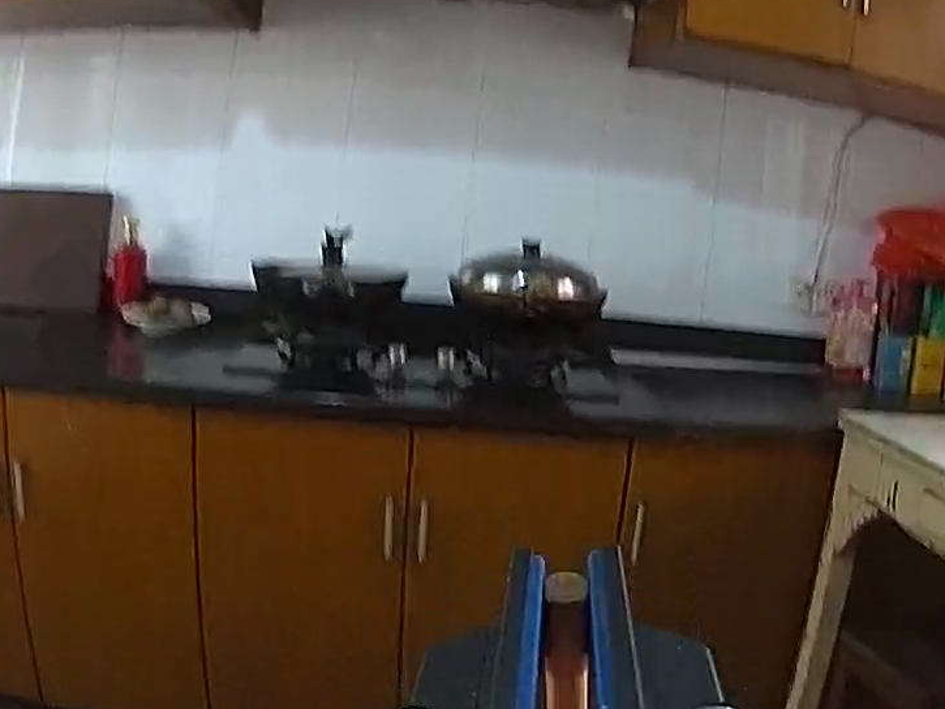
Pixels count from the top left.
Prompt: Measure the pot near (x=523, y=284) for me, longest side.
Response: 0.29 m

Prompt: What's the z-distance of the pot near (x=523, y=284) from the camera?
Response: 1.50 m

